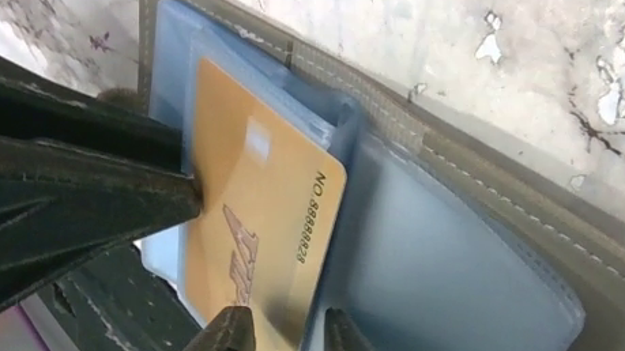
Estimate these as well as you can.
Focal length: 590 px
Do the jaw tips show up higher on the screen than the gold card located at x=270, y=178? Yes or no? no
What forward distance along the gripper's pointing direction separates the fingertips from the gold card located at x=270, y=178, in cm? 1.7 cm
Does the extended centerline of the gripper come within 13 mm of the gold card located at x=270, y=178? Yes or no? no
